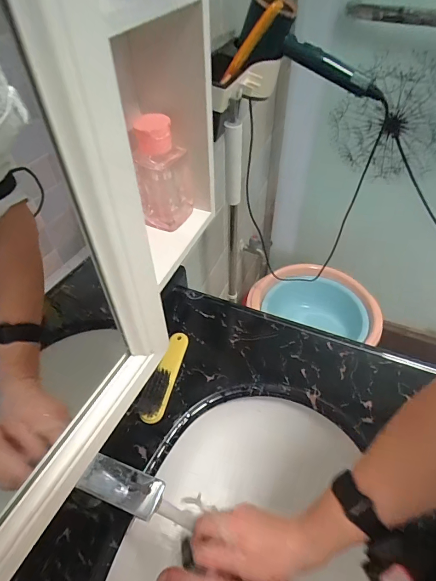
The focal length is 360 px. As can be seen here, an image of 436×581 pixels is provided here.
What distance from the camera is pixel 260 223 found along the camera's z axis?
1.284 m

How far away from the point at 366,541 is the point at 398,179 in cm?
95.7

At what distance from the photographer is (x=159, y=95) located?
0.438 metres

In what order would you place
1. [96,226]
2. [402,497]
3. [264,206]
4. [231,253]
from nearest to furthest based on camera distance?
[96,226] → [402,497] → [231,253] → [264,206]

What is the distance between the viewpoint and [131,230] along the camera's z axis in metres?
0.261

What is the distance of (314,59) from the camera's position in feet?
1.900

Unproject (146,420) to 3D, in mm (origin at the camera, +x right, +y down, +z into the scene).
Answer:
(-110, 201, 562)

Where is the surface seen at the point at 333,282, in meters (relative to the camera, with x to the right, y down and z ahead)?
(0.378, -0.026, 1.195)

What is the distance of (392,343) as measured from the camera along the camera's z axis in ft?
4.865

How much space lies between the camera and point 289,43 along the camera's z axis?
0.557 metres

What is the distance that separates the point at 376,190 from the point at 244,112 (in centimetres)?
59.0

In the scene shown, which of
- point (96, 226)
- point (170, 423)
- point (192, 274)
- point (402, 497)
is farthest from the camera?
point (192, 274)

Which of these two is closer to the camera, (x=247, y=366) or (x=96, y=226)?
(x=96, y=226)

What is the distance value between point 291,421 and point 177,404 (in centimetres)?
19.0

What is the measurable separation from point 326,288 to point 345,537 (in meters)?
0.921

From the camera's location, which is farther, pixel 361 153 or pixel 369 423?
pixel 361 153

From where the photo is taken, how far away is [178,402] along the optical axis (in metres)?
0.587

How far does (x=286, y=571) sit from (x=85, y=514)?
0.274 meters

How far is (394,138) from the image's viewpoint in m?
0.953

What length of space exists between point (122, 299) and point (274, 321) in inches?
17.97

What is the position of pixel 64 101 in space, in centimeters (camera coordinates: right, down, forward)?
(-7.5, -9.2, 17.7)

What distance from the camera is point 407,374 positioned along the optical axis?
24.30 inches

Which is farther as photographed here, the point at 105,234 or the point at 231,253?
the point at 231,253
